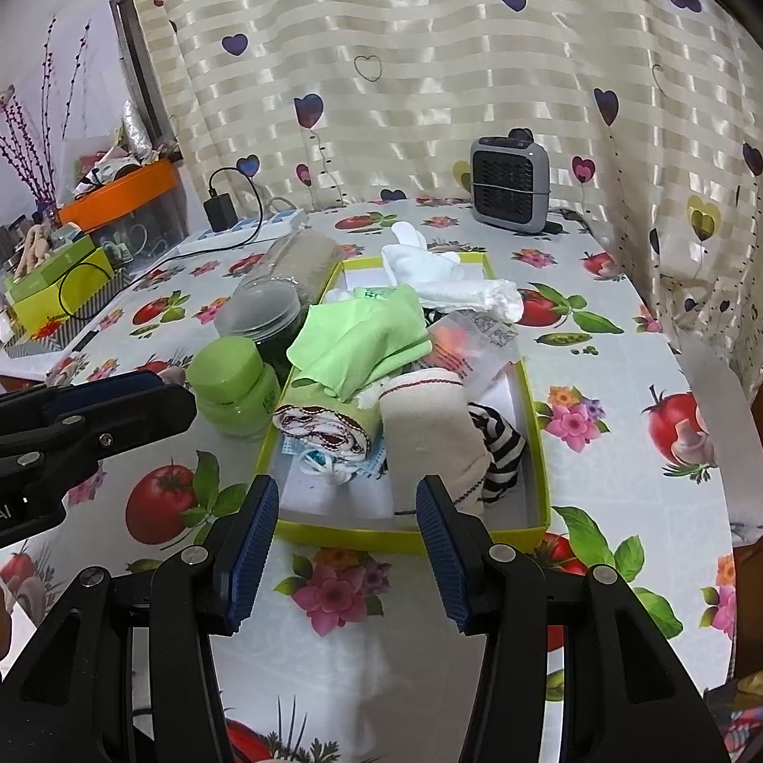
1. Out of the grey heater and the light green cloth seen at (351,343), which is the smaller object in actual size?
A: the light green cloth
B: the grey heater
A
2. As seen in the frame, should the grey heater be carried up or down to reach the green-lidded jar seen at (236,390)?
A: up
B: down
B
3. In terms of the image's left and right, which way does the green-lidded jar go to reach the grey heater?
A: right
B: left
A
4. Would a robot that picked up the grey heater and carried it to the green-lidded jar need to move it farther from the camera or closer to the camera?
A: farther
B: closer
B
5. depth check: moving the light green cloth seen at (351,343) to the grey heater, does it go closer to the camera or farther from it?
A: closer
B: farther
B
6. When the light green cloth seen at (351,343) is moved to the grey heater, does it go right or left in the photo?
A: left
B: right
B
